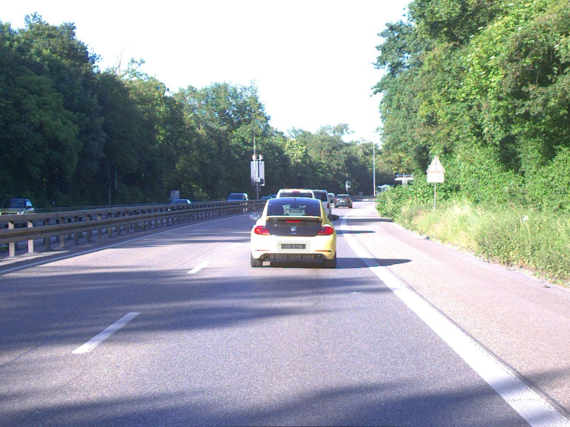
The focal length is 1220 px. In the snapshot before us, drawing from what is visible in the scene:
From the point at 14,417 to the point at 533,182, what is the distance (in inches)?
1577

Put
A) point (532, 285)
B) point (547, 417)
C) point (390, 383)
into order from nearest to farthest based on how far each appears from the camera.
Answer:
point (547, 417), point (390, 383), point (532, 285)

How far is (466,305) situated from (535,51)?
1891 cm

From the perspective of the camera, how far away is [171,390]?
941cm

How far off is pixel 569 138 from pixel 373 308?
2730 centimetres

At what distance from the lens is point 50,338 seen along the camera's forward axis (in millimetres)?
12785

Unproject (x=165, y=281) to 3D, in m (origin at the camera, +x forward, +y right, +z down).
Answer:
(20.88, -2.04, 1.16)

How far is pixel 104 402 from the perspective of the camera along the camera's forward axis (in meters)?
8.86

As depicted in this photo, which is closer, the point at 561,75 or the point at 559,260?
the point at 559,260

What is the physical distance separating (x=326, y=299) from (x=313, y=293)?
1.10 metres

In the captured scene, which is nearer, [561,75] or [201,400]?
[201,400]

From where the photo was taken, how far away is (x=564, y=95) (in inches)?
1320

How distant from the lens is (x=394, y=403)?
8.89 metres

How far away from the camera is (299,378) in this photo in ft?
33.1

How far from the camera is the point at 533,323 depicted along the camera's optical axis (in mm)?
14539

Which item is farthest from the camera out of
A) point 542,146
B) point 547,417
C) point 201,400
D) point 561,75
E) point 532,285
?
point 542,146

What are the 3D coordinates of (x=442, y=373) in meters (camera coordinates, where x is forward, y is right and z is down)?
(10.39, 1.34, 1.36)

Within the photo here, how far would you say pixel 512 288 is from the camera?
19.9 meters

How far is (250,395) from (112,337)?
3900 mm

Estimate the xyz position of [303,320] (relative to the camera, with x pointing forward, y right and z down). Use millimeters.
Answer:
(14678, 223, 1279)

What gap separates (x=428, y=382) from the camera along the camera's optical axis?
388 inches

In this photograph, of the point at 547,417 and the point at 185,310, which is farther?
the point at 185,310

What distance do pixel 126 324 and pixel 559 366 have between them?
5320 mm
